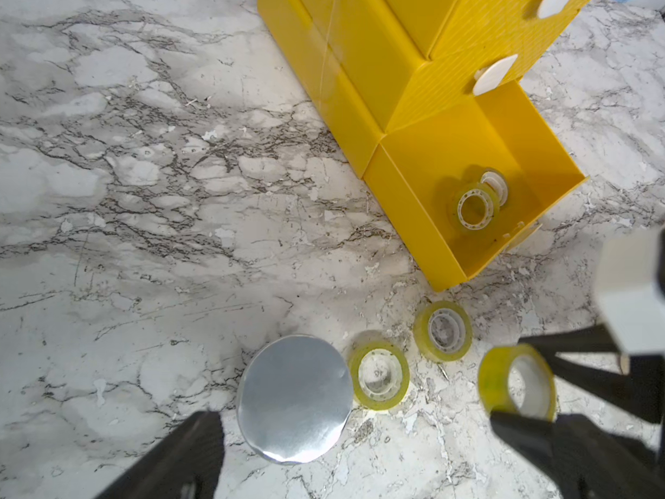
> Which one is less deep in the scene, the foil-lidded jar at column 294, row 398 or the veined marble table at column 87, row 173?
The foil-lidded jar is closer to the camera.
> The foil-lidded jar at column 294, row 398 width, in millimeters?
Around 60 millimeters, I'd say.
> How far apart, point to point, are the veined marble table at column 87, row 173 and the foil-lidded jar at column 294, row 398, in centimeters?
Looks like 23.1 centimeters.
